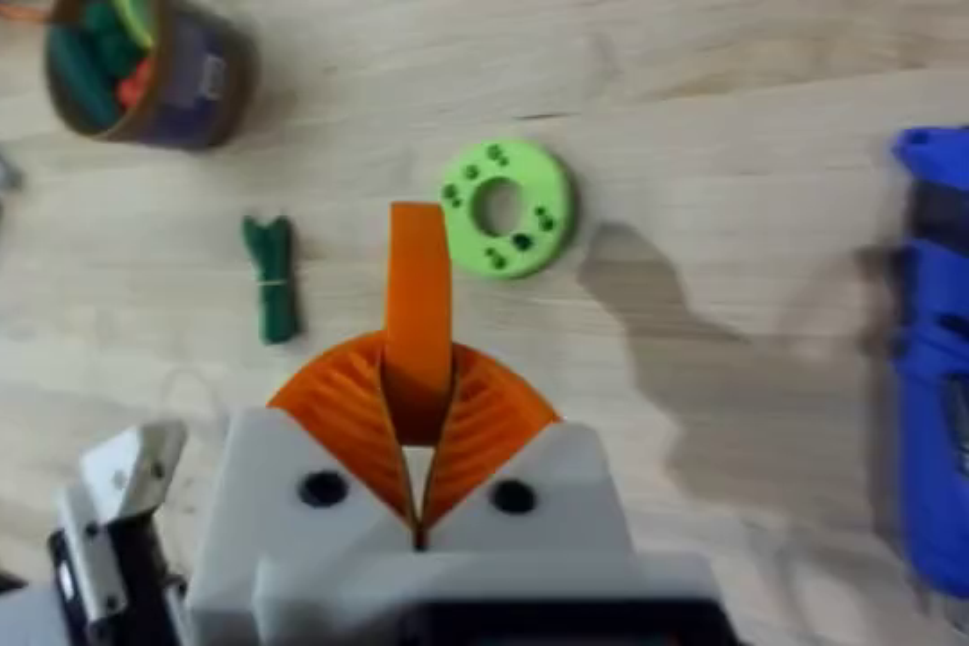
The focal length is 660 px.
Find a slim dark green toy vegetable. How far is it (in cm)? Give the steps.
Pixel: (264, 235)
Opposite edges: (266, 225), (275, 343)
Size in pixels = √((275 - 266)² + (343 - 225)²) = 118 px
Actual size ≈ 9.2 cm
Distance = focal length · actual size / size in pixels = 660 · 9.2 / 118 = 51.5 cm
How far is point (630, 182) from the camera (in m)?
0.388
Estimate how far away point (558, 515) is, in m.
0.114
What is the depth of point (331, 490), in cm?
12.0
